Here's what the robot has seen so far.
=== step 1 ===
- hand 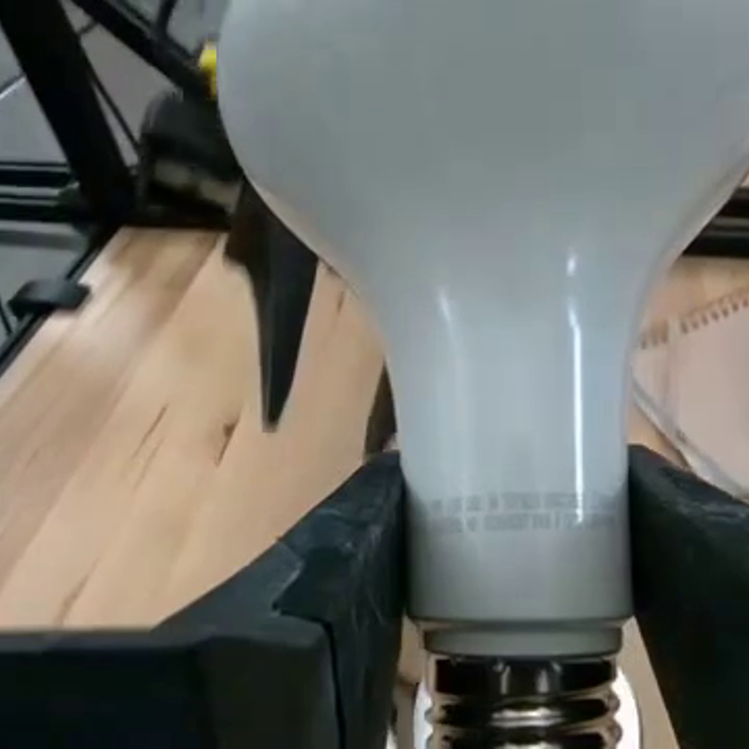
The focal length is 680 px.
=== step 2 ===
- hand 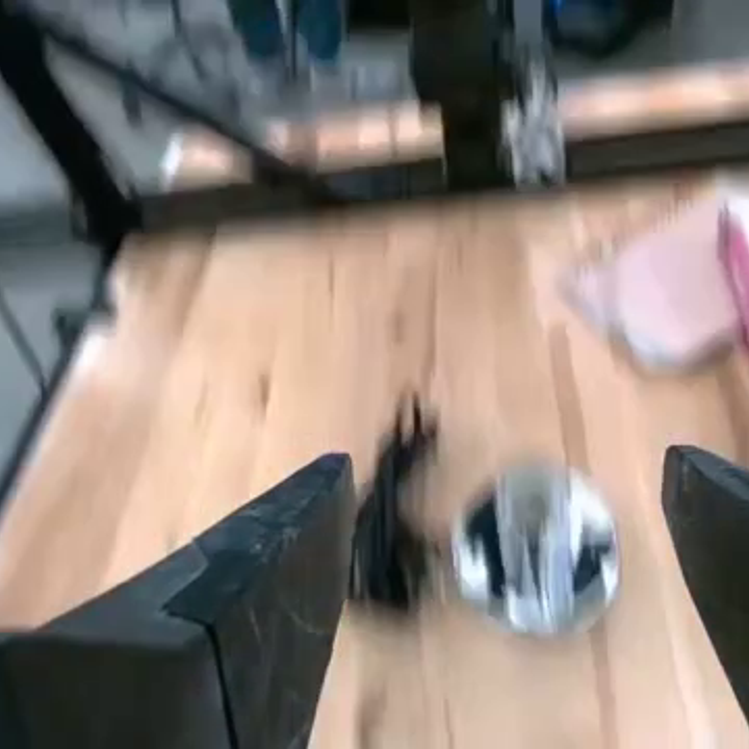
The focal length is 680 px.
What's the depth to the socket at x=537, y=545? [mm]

389 millimetres or so.

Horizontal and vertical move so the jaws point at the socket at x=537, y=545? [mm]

Shift it 42 millimetres right and 172 millimetres down.

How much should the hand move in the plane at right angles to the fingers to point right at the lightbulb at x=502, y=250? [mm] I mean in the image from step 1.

Shift 3 millimetres left and 40 millimetres up.

